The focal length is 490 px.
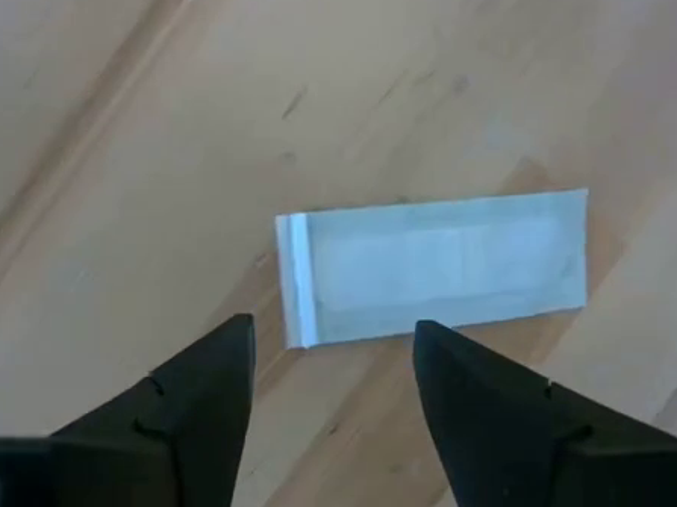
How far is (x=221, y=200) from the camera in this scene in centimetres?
12.5

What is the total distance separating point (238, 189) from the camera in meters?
0.13

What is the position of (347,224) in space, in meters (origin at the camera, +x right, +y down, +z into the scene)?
(0.002, -0.008, 0.134)

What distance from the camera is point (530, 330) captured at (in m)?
0.15

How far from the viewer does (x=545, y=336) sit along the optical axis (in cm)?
15.3

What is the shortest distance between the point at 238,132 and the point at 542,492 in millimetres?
100

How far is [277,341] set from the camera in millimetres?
133

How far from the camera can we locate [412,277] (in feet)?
0.46

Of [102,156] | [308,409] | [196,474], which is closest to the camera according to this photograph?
[196,474]

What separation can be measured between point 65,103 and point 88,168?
0.02 meters

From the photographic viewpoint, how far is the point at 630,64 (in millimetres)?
149

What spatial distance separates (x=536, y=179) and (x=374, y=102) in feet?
0.17

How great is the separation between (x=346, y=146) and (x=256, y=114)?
0.03 meters

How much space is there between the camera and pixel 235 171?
0.12m

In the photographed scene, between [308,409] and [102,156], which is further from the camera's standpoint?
[308,409]

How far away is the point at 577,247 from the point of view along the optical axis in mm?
151

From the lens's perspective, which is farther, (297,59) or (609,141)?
(609,141)

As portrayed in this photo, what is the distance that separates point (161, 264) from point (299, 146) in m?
0.05

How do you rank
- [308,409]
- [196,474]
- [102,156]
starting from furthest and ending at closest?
[308,409], [102,156], [196,474]

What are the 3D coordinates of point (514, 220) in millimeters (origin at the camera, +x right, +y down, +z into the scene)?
(49, -9, 145)

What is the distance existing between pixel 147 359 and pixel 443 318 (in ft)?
0.27

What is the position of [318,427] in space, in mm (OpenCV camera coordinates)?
(-6, 49, 139)
